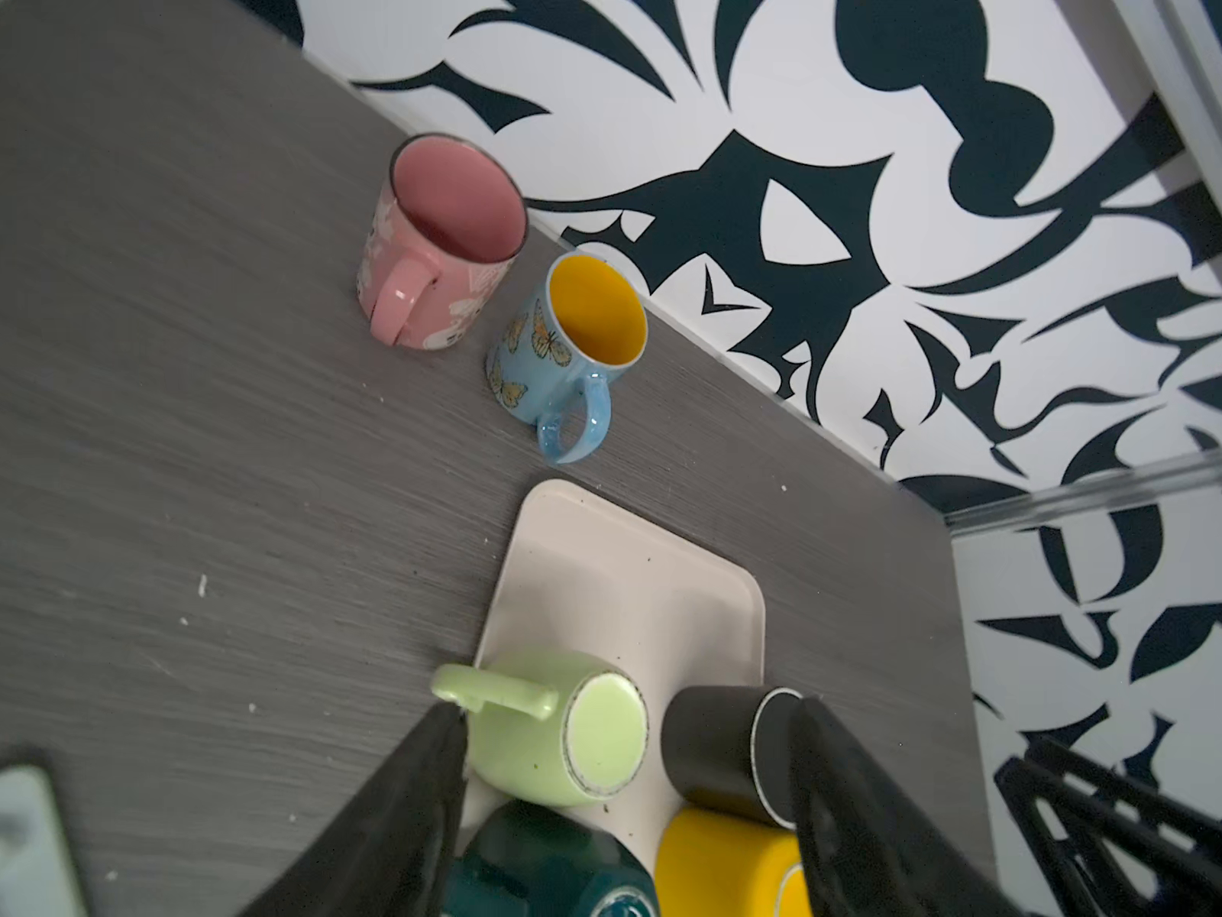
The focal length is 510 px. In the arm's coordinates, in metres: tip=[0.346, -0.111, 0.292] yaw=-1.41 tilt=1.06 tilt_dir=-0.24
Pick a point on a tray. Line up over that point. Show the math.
Tray: at (606, 587)
Where the gripper would land: (344, 723)
Gap right in the image ~ 0.177 m
Gap up in the image ~ 0.091 m
Image right, in the arm's axes = (cos(yaw), sin(yaw)) = (cos(-1.41), sin(-1.41)) = (0.160, -0.987)
Image up, in the arm's axes = (-sin(yaw), cos(yaw)) = (0.987, 0.160)
Move = gap right * image right + gap up * image up = 0.177 * (0.160, -0.987) + 0.091 * (0.987, 0.160) = (0.118, -0.160) m
Goal = tip + move = (0.346, -0.111) + (0.118, -0.160) = (0.464, -0.271) m
Distance to move = sqrt(0.118**2 + (-0.160)**2) = 0.199 m
Lined up already (within 0.02 m)? 0.199 >= 0.02, so no
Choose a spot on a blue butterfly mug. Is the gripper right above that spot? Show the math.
Blue butterfly mug: at (554, 371)
Where the gripper would land: (344, 723)
Gap right in the image ~ 0.074 m
Gap up in the image ~ 0.203 m
Image right, in the arm's axes = (cos(yaw), sin(yaw)) = (cos(-1.41), sin(-1.41)) = (0.160, -0.987)
Image up, in the arm's axes = (-sin(yaw), cos(yaw)) = (0.987, 0.160)
Move = gap right * image right + gap up * image up = 0.074 * (0.160, -0.987) + 0.203 * (0.987, 0.160) = (0.212, -0.041) m
Goal = tip + move = (0.346, -0.111) + (0.212, -0.041) = (0.558, -0.152) m
Distance to move = sqrt(0.212**2 + (-0.041)**2) = 0.216 m
Lined up (within 0.02 m)? 0.216 >= 0.02, so no
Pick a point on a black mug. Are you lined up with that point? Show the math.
Black mug: at (722, 733)
Where the gripper would land: (344, 723)
Gap right in the image ~ 0.233 m
Gap up in the image ~ -0.008 m
Image right, in the arm's axes = (cos(yaw), sin(yaw)) = (cos(-1.41), sin(-1.41)) = (0.160, -0.987)
Image up, in the arm's axes = (-sin(yaw), cos(yaw)) = (0.987, 0.160)
Move = gap right * image right + gap up * image up = 0.233 * (0.160, -0.987) + (-0.008) * (0.987, 0.160) = (0.029, -0.231) m
Goal = tip + move = (0.346, -0.111) + (0.029, -0.231) = (0.375, -0.342) m
Distance to move = sqrt(0.029**2 + (-0.231)**2) = 0.233 m
Lined up (within 0.02 m)? 0.233 >= 0.02, so no
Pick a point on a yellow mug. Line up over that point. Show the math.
Yellow mug: at (728, 867)
Where the gripper would land: (344, 723)
Gap right in the image ~ 0.229 m
Gap up in the image ~ -0.080 m
Image right, in the arm's axes = (cos(yaw), sin(yaw)) = (cos(-1.41), sin(-1.41)) = (0.160, -0.987)
Image up, in the arm's axes = (-sin(yaw), cos(yaw)) = (0.987, 0.160)
Move = gap right * image right + gap up * image up = 0.229 * (0.160, -0.987) + (-0.080) * (0.987, 0.160) = (-0.042, -0.239) m
Goal = tip + move = (0.346, -0.111) + (-0.042, -0.239) = (0.304, -0.350) m
Distance to move = sqrt((-0.042)**2 + (-0.239)**2) = 0.243 m
Lined up already (within 0.02 m)? 0.243 >= 0.02, so no
